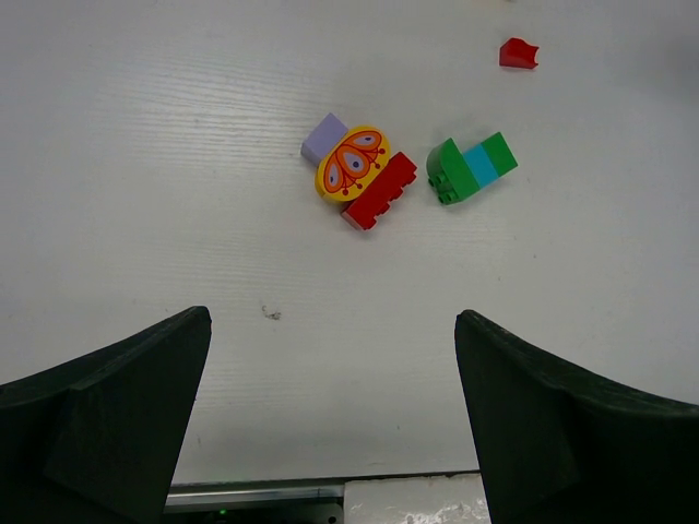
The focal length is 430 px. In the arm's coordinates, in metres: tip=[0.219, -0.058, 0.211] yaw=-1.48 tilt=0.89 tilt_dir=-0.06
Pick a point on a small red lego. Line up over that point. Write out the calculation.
Small red lego: pixel (518, 54)
Going straight down, the gripper lands at: (293, 287)
Offset right in the picture ≈ 0.186 m
Offset up in the picture ≈ 0.196 m
Picture right, in the arm's axes = (cos(yaw), sin(yaw)) = (cos(-1.48), sin(-1.48)) = (0.091, -0.996)
Picture up, in the arm's axes = (-sin(yaw), cos(yaw)) = (0.996, 0.091)
Move = offset right × picture right + offset up × picture up = 0.186 × (0.091, -0.996) + 0.196 × (0.996, 0.091) = (0.212, -0.167) m
Target = tip + move = (0.219, -0.058) + (0.212, -0.167) = (0.431, -0.225) m
Length of the move = √(0.212² + (-0.167)²) = 0.270 m
Lined up already (within 0.02 m)? 0.270 ≥ 0.02, so no
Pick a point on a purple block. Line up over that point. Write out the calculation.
Purple block: pixel (331, 130)
Going straight down, the gripper lands at: (293, 287)
Offset right in the picture ≈ 0.025 m
Offset up in the picture ≈ 0.117 m
Picture right, in the arm's axes = (cos(yaw), sin(yaw)) = (cos(-1.48), sin(-1.48)) = (0.091, -0.996)
Picture up, in the arm's axes = (-sin(yaw), cos(yaw)) = (0.996, 0.091)
Move = offset right × picture right + offset up × picture up = 0.025 × (0.091, -0.996) + 0.117 × (0.996, 0.091) = (0.119, -0.014) m
Target = tip + move = (0.219, -0.058) + (0.119, -0.014) = (0.338, -0.072) m
Length of the move = √(0.119² + (-0.014)²) = 0.120 m
Lined up already (within 0.02 m)? 0.120 ≥ 0.02, so no
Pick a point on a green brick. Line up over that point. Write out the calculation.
Green brick: pixel (496, 147)
Going straight down, the gripper lands at: (293, 287)
Offset right in the picture ≈ 0.156 m
Offset up in the picture ≈ 0.111 m
Picture right, in the arm's axes = (cos(yaw), sin(yaw)) = (cos(-1.48), sin(-1.48)) = (0.091, -0.996)
Picture up, in the arm's axes = (-sin(yaw), cos(yaw)) = (0.996, 0.091)
Move = offset right × picture right + offset up × picture up = 0.156 × (0.091, -0.996) + 0.111 × (0.996, 0.091) = (0.125, -0.145) m
Target = tip + move = (0.219, -0.058) + (0.125, -0.145) = (0.344, -0.203) m
Length of the move = √(0.125² + (-0.145)²) = 0.191 m
Lined up already (within 0.02 m)? 0.191 ≥ 0.02, so no
